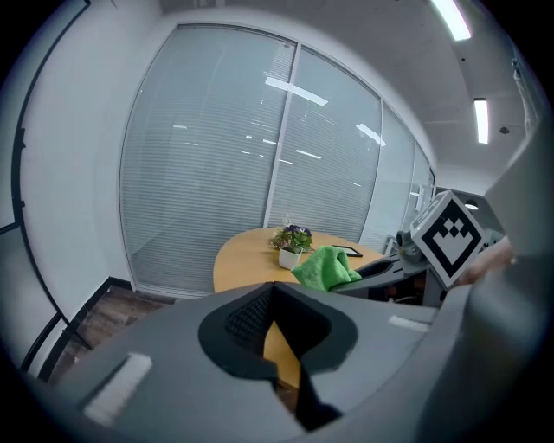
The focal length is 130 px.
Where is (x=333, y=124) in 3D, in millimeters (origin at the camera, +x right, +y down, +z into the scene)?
(482, -780, 875)

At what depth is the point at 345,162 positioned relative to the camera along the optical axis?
991mm

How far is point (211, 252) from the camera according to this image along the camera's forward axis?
85.8 centimetres

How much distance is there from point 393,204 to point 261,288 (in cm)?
204.1

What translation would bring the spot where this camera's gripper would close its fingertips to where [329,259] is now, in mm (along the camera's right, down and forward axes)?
(66, 0, 55)

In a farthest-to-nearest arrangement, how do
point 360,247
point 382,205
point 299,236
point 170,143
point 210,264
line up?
point 382,205 > point 210,264 > point 360,247 > point 170,143 > point 299,236

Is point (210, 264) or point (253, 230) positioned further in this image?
point (210, 264)

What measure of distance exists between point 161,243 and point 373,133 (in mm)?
2105

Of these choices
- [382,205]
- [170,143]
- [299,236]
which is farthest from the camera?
[382,205]

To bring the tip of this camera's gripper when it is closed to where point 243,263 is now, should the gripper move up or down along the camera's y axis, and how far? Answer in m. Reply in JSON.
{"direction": "down", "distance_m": 0.089}

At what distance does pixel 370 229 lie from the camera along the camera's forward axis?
1313 millimetres

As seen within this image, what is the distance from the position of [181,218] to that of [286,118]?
0.968 meters

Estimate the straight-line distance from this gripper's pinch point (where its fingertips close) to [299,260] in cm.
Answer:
41.0

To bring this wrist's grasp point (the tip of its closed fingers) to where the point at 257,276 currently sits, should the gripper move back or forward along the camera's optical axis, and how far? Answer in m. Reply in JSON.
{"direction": "forward", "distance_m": 0.247}

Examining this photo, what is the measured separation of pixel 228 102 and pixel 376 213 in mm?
1734

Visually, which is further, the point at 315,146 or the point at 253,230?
the point at 315,146

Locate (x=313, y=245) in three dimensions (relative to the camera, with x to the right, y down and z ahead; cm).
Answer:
(21.5, 14.1, 69.2)

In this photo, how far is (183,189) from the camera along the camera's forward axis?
2.297ft

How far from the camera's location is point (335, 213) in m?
1.084

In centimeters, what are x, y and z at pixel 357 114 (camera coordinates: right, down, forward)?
(78.8, -99.5, 91.3)

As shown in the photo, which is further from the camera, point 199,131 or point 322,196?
point 322,196

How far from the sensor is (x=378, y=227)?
4.449 feet

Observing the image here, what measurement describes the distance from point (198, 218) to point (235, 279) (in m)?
0.613

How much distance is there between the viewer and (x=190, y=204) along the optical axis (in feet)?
2.419

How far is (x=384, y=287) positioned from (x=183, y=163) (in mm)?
962

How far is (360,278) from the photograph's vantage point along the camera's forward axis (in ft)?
0.515

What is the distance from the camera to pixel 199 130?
2.092 ft
